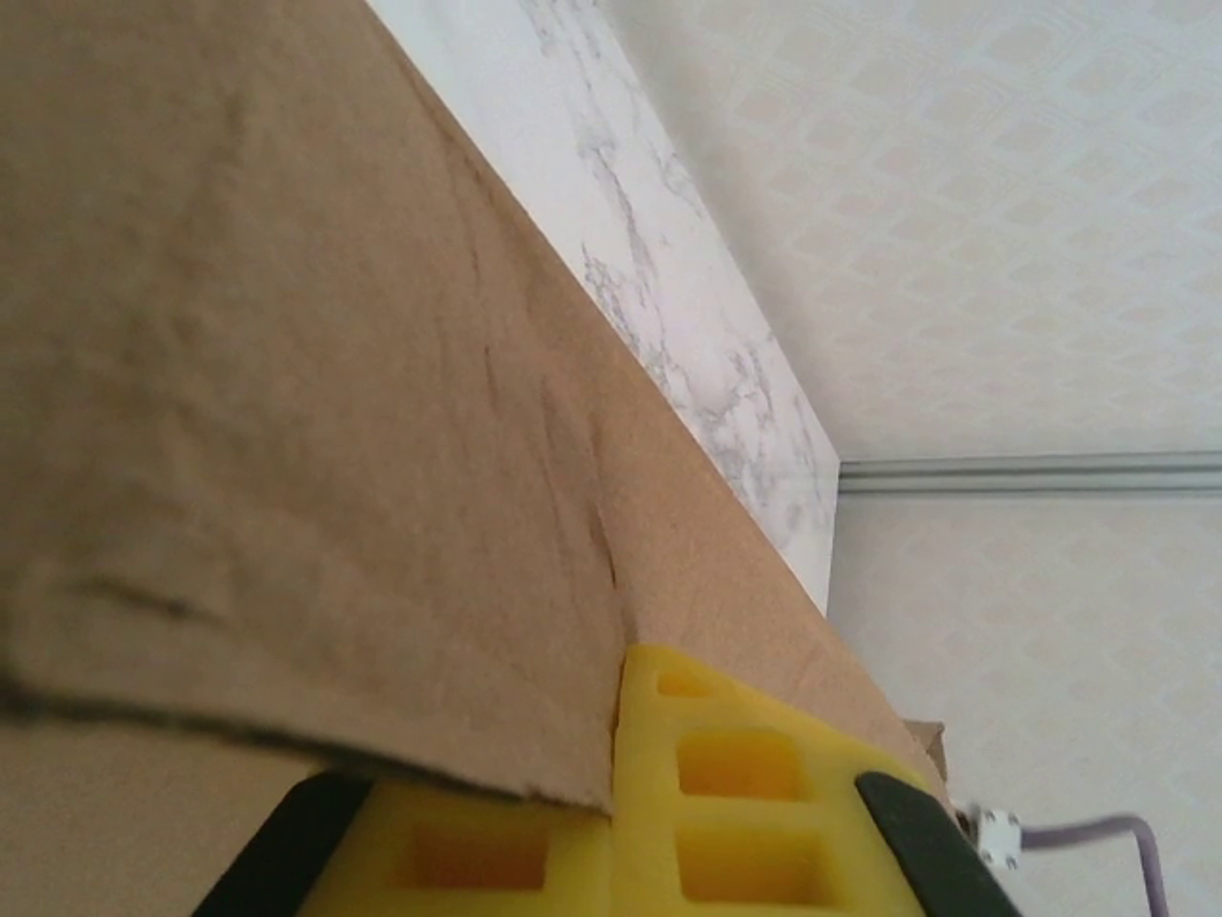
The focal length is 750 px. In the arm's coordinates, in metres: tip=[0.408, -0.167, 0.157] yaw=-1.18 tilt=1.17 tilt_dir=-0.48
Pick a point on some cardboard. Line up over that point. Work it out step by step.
Cardboard: at (354, 495)
Going straight down, the gripper lands at: (37, 617)
Offset right in the picture ≈ -0.043 m, after correcting for the viewing angle (in raw pixels, the point is right of the landing spot)
Offset up in the picture ≈ 0.022 m
Picture right, in the arm's axes = (cos(yaw), sin(yaw)) = (cos(-1.18), sin(-1.18)) = (0.381, -0.925)
Picture up, in the arm's axes = (-sin(yaw), cos(yaw)) = (0.925, 0.381)
Move = offset right · picture right + offset up · picture up = -0.043 · (0.381, -0.925) + 0.022 · (0.925, 0.381) = (0.004, 0.048) m
Goal = tip + move = (0.408, -0.167) + (0.004, 0.048) = (0.412, -0.119) m
Length of the move = √(0.004² + 0.048²) = 0.048 m
Lined up before moving (within 0.02 m)? 0.048 ≥ 0.02, so no
